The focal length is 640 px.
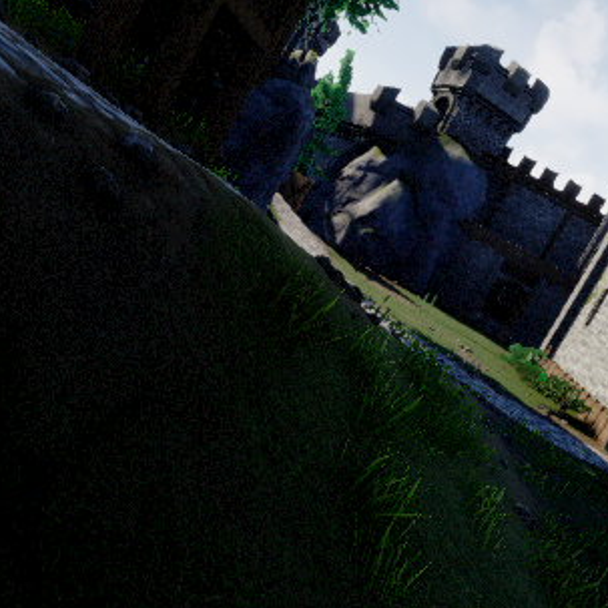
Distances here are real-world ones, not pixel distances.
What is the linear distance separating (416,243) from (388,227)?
2.29 meters

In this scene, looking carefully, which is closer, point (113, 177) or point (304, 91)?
point (113, 177)

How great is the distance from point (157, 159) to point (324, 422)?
204 centimetres

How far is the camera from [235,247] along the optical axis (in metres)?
4.12

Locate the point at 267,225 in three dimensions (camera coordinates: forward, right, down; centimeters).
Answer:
(498, -28, -64)

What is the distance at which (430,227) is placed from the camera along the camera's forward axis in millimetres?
41596

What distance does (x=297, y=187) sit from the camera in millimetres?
38167

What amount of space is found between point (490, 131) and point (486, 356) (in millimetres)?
22540

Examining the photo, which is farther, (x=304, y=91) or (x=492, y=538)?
(x=304, y=91)

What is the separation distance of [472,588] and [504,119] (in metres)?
44.9

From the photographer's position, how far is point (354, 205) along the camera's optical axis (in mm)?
41592

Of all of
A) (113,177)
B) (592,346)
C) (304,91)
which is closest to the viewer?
(113,177)

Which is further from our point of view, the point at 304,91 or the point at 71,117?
the point at 304,91

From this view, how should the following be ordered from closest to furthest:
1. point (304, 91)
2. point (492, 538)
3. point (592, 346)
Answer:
point (492, 538) < point (304, 91) < point (592, 346)

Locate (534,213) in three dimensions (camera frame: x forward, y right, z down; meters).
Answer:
(48.02, 17.63, -7.12)

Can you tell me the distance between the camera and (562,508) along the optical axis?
12.6 meters

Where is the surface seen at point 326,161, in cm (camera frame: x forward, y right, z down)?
(5100, 174, -1176)

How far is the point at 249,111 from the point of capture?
78.9 feet

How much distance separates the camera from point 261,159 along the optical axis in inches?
1004

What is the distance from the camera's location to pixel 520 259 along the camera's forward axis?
41.9m

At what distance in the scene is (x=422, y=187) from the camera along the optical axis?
138ft

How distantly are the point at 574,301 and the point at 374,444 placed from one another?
31.9 metres

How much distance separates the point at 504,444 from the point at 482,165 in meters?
36.2
